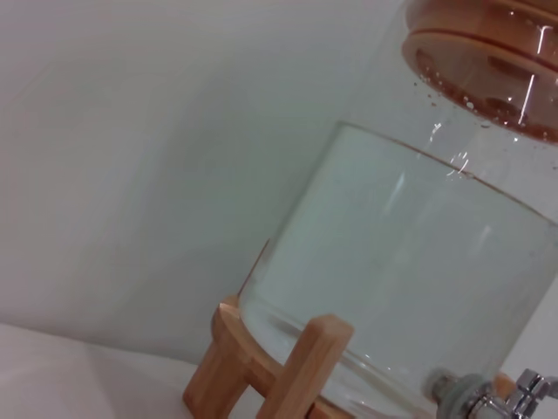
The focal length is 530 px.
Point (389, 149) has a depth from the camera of 0.265 m.
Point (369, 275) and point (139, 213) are 0.216 m apart.
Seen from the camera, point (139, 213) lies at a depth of 0.415 m.
